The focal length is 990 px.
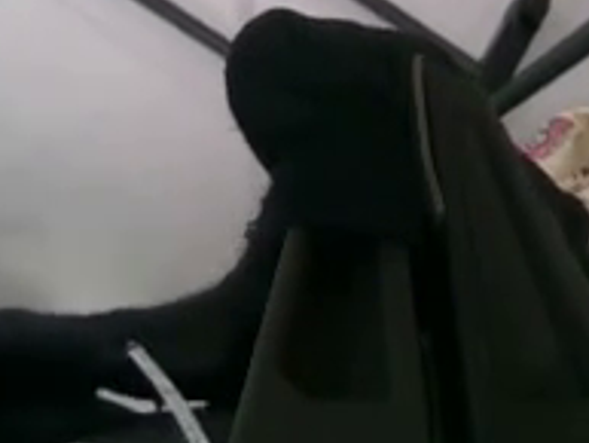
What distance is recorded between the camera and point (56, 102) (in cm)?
97.2

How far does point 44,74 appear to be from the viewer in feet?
3.192

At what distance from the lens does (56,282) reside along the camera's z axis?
0.945m

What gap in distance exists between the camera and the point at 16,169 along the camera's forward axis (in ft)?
3.122

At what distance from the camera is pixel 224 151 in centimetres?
100.6
